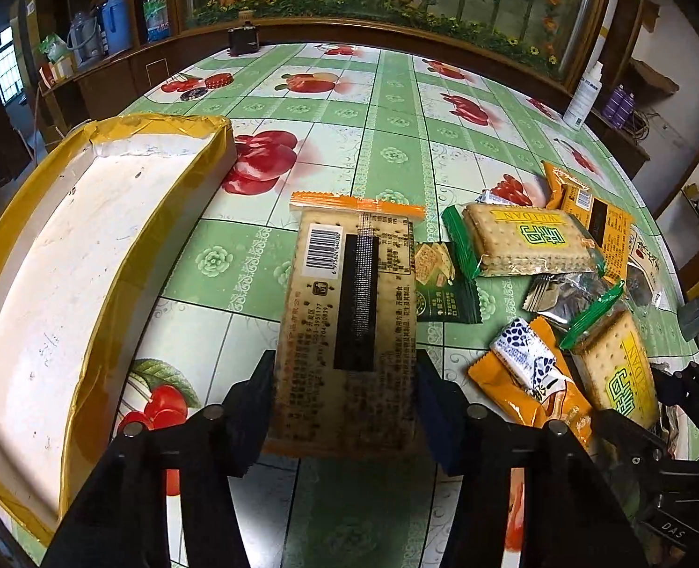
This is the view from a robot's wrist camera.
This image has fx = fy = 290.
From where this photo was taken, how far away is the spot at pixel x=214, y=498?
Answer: 4.4cm
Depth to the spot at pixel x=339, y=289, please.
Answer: 11.4cm
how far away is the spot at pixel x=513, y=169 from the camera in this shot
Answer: 23.7cm
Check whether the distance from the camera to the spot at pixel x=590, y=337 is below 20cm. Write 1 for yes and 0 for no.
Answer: 1
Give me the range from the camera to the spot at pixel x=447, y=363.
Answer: 13.4cm
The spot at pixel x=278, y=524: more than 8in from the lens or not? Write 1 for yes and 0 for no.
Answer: 0
